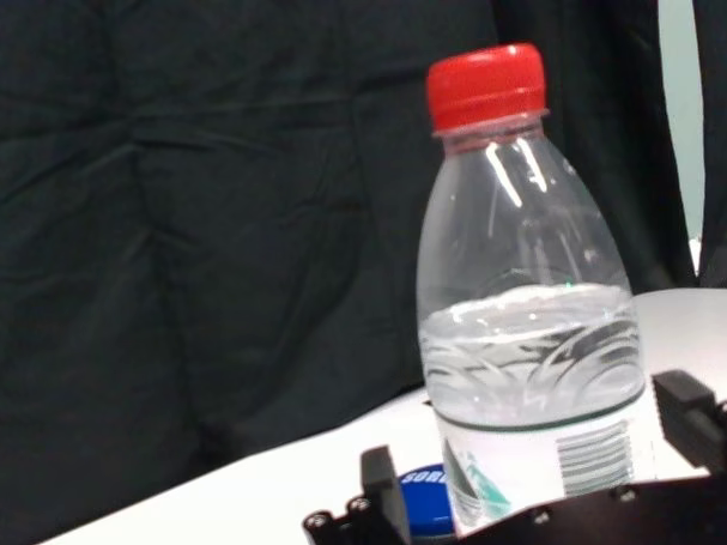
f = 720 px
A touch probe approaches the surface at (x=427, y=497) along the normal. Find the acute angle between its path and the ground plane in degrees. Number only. 76
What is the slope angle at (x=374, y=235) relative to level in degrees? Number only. 89
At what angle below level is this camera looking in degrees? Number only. 8
